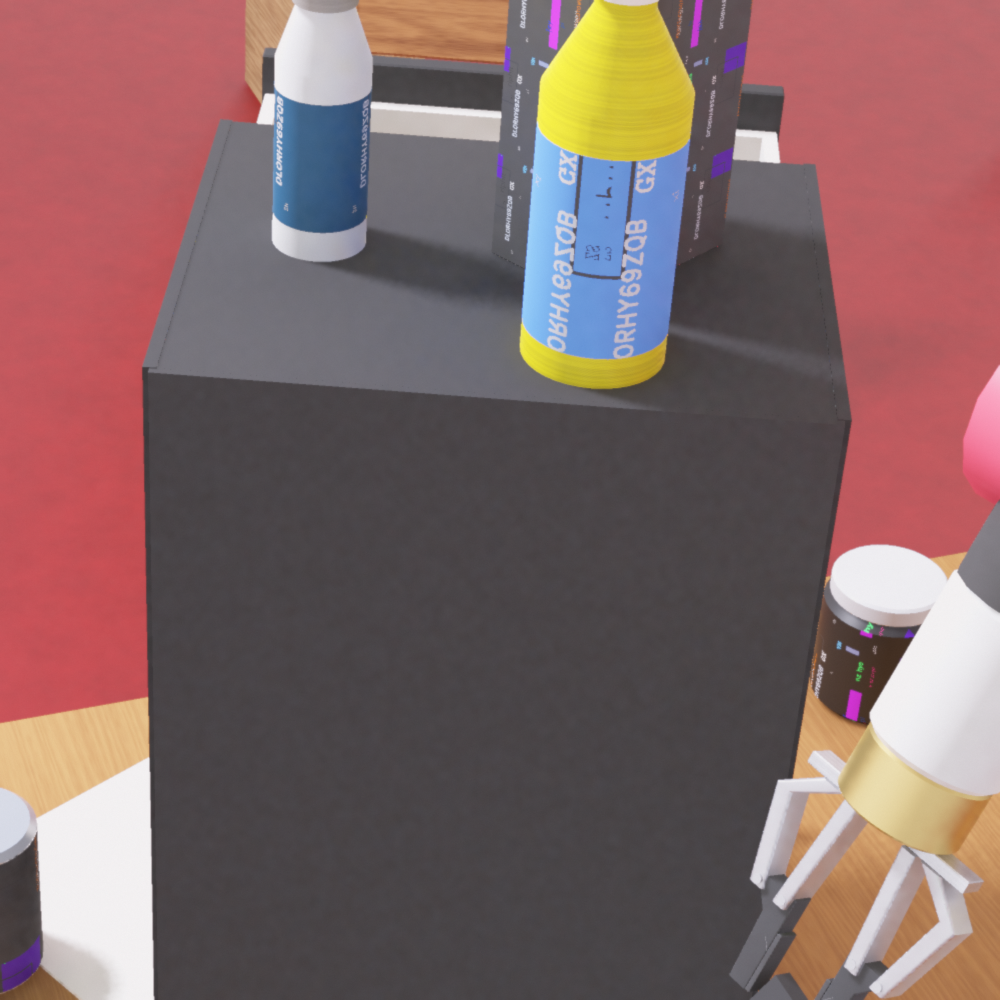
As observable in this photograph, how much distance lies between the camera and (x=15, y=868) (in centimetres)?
146.6

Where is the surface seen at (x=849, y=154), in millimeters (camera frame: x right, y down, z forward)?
(617, -610, 4462)

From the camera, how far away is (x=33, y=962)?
152.0 centimetres

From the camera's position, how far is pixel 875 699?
1.77 m

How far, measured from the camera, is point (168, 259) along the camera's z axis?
398.4cm

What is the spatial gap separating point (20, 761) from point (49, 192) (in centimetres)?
257.7

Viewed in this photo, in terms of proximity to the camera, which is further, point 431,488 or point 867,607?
point 867,607

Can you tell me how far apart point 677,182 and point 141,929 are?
0.71 meters

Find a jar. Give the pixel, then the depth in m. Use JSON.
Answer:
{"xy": [869, 624], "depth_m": 1.743}

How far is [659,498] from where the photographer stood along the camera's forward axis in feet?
3.67

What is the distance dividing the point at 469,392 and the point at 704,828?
26.6 centimetres

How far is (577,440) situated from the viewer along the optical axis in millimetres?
1102

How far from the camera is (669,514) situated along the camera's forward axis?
1.12m

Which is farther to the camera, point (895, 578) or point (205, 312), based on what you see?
point (895, 578)

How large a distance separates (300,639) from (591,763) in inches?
6.00

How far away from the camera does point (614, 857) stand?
123.3 cm

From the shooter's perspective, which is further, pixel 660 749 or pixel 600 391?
pixel 660 749

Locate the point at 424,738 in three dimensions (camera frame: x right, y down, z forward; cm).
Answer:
(-3.6, 11.3, 119.7)
